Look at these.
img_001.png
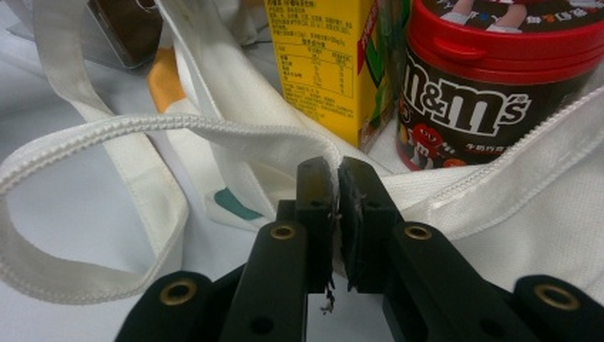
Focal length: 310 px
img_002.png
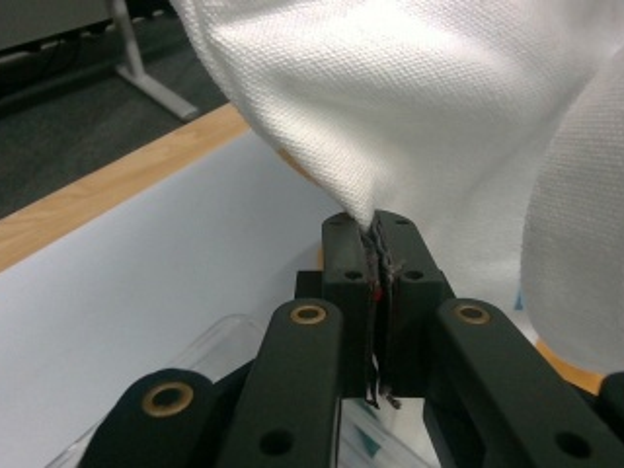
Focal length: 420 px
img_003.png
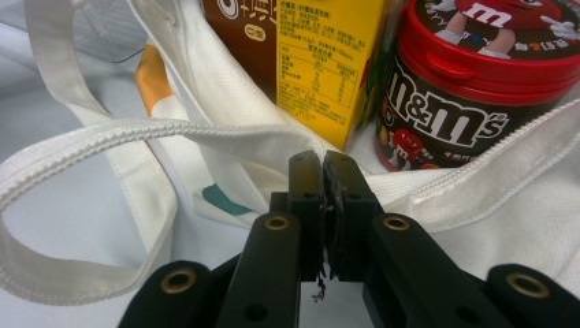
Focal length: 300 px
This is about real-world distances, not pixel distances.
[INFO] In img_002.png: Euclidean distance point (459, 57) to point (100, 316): 26.7 cm
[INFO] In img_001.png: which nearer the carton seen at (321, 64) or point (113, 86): the carton seen at (321, 64)
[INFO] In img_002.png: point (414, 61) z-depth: 11.1 cm
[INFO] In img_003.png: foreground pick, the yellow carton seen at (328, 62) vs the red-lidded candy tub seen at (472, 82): the red-lidded candy tub
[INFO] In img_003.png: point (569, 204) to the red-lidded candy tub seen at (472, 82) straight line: 6.5 cm
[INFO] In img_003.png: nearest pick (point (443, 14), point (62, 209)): point (443, 14)
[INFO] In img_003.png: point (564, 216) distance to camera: 11.0 cm
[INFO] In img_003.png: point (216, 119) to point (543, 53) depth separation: 6.4 cm
